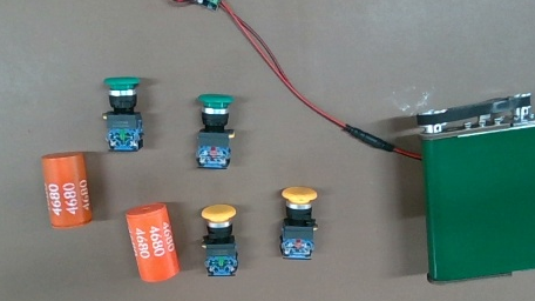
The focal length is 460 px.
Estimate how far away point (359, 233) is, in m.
0.54
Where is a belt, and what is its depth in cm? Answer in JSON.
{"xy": [509, 198], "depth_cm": 44.7}
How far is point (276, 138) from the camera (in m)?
0.51
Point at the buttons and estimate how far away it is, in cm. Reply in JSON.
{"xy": [219, 215], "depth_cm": 50.5}
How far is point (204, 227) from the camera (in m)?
0.54
